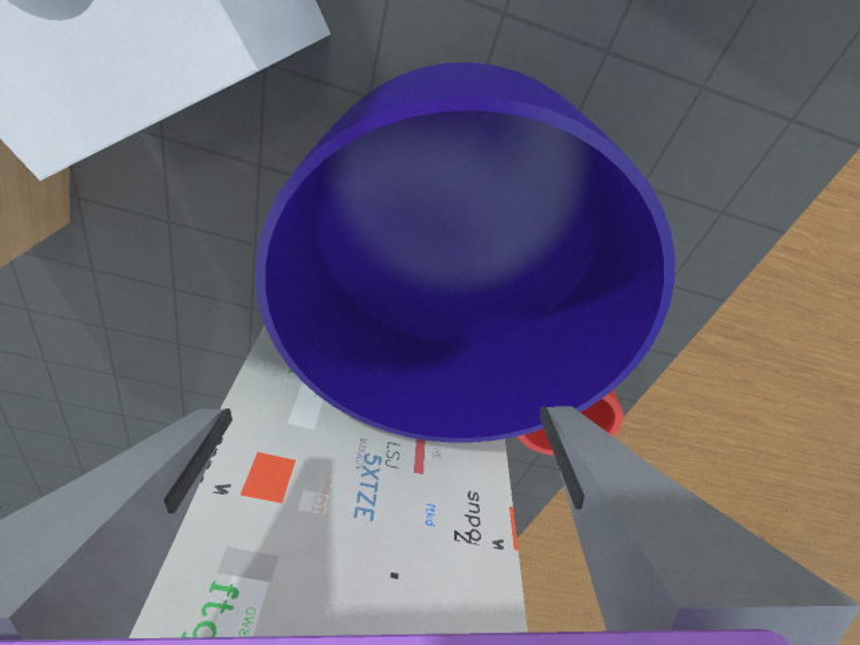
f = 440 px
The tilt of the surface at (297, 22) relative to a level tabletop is 90 degrees.
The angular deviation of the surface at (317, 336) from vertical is 1 degree.
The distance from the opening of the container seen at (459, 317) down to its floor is 62mm.
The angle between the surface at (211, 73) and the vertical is 90 degrees.
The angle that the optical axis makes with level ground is 52 degrees.
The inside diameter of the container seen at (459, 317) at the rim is 131mm.
